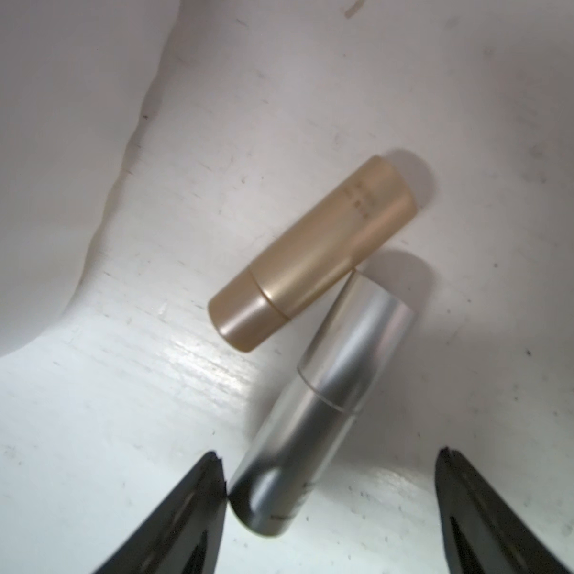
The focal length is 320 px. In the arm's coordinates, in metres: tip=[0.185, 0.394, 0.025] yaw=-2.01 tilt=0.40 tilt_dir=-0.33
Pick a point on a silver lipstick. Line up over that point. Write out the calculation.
Silver lipstick: pixel (317, 398)
Going straight down, the gripper lands at: (332, 467)
Error right in the picture ≈ -0.005 m
Error up in the picture ≈ 0.022 m
Picture right, in the arm's axes = (cos(yaw), sin(yaw)) = (cos(-2.01), sin(-2.01)) = (-0.425, -0.905)
Picture up, in the arm's axes = (-sin(yaw), cos(yaw)) = (0.905, -0.425)
Move = error right × picture right + error up × picture up = -0.005 × (-0.425, -0.905) + 0.022 × (0.905, -0.425) = (0.022, -0.005) m
New position = tip + move = (0.185, 0.394) + (0.022, -0.005) = (0.207, 0.389) m
Length of the move = √(0.022² + (-0.005)²) = 0.023 m
Lined up before moving (within 0.02 m)? 0.023 ≥ 0.02, so no
